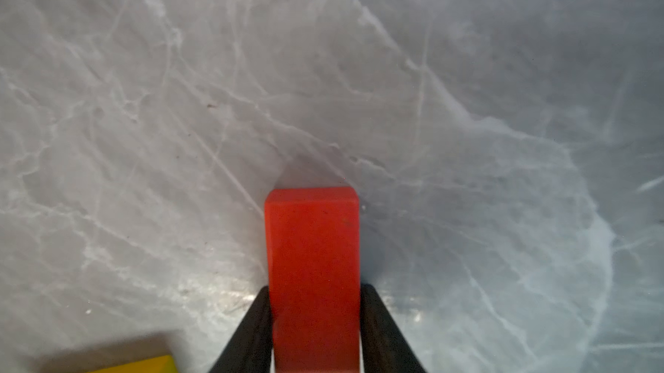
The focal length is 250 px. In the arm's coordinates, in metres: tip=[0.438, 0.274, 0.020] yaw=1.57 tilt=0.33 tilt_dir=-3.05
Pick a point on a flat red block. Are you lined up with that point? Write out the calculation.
Flat red block: pixel (313, 247)
Spot straight below the gripper: (315, 298)
Gap right in the image ≈ 0.000 m
Gap up in the image ≈ 0.025 m
Image right, in the arm's axes = (cos(yaw), sin(yaw)) = (cos(1.57), sin(1.57)) = (0.001, 1.000)
Image up, in the arm's axes = (-sin(yaw), cos(yaw)) = (-1.000, 0.001)
Move = gap right × image right + gap up × image up = 0.000 × (0.001, 1.000) + 0.025 × (-1.000, 0.001) = (-0.025, 0.000) m
New position = tip + move = (0.438, 0.274) + (-0.025, 0.000) = (0.413, 0.274) m
Distance to move = √((-0.025)² + 0.000²) = 0.025 m
Lined up (within 0.02 m)? 0.025 ≥ 0.02, so no
